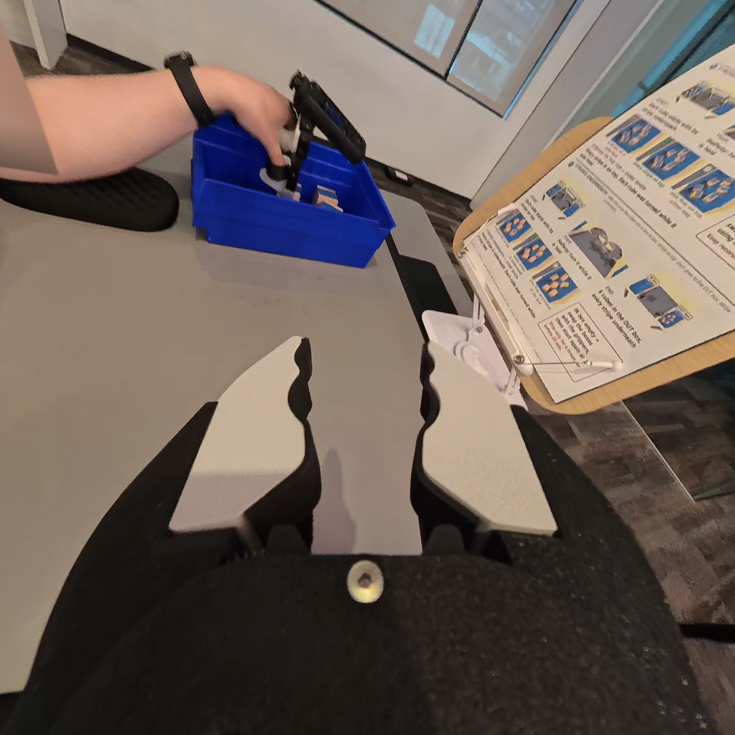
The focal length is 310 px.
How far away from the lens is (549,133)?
8.743 ft

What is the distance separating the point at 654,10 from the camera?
2073 mm

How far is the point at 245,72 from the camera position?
7.097 feet

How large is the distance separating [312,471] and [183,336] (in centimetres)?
35.3

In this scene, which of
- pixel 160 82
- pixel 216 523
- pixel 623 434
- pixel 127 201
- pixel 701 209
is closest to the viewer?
pixel 216 523

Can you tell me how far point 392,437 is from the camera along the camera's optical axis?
40.1 cm

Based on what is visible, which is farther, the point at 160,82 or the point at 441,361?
the point at 160,82

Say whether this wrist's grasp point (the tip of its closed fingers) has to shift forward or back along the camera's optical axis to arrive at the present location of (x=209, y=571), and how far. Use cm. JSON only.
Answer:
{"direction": "back", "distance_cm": 9.3}

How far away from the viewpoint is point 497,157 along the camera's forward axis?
3081 mm

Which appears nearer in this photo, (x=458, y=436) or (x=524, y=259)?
(x=458, y=436)

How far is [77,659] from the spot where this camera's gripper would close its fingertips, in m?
0.119

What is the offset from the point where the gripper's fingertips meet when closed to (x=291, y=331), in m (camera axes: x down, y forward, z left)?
(-0.040, 0.287, 0.105)

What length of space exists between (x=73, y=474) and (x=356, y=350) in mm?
325

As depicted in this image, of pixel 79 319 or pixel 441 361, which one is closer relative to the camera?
pixel 441 361

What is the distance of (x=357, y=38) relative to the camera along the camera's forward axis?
215.3cm

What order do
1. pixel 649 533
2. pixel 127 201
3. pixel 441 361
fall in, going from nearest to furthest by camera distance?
pixel 441 361 < pixel 127 201 < pixel 649 533

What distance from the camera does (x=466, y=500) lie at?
0.213 ft

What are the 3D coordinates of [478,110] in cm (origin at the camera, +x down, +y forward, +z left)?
(-224.9, 269.8, -97.0)

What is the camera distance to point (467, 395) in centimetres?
9.4

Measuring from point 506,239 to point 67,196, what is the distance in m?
0.562

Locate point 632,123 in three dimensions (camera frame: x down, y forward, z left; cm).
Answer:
(-28.6, 36.2, -31.0)

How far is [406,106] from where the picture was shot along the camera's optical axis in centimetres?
254.3

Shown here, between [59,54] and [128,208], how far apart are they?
2.580 m

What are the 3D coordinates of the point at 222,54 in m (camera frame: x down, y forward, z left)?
(-2.099, 2.066, 0.971)

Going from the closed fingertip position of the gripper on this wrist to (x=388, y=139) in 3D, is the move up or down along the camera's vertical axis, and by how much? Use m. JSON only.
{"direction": "up", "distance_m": 2.005}

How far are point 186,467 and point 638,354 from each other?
1.278 ft

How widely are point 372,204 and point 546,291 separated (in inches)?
13.74
